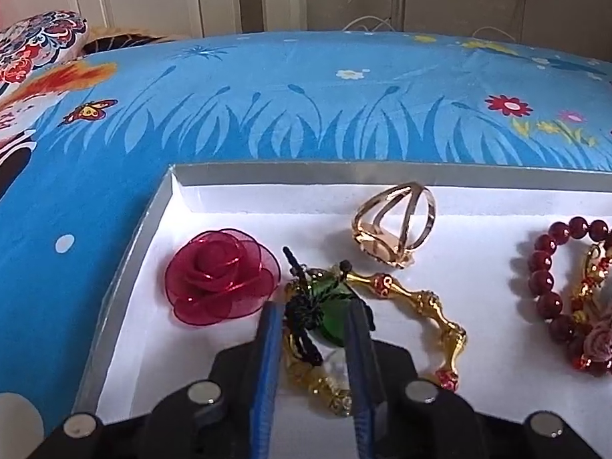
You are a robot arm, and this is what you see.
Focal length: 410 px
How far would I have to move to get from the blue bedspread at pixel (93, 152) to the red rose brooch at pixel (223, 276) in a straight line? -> 6.4 in
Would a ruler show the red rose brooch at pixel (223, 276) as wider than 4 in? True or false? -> False
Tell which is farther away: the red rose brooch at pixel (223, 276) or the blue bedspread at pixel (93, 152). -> The blue bedspread
